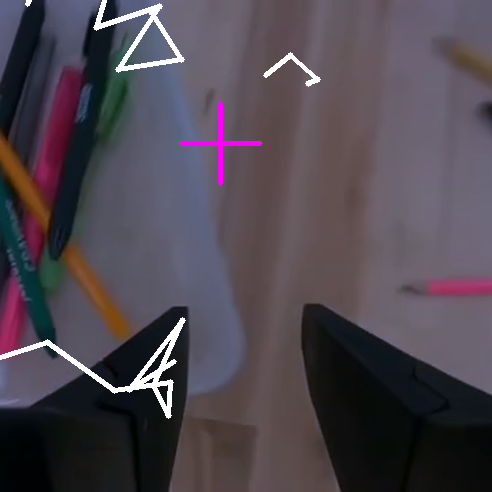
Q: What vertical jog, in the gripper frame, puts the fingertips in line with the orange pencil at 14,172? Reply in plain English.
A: The gripper's vertical error to the orange pencil at 14,172, expressed in its own frame, is 22 mm up.
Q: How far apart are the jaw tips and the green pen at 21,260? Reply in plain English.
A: The distance separating the green pen at 21,260 from the fingertips is 116 mm.
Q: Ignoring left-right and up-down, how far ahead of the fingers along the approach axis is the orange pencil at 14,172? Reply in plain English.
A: Looking down the gripper's axis, the fingertips are behind the orange pencil at 14,172 by 92 mm.
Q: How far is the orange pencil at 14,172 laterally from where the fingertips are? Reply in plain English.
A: With respect to the gripper tips, the lateral displacement of the orange pencil at 14,172 is 93 mm to the left.
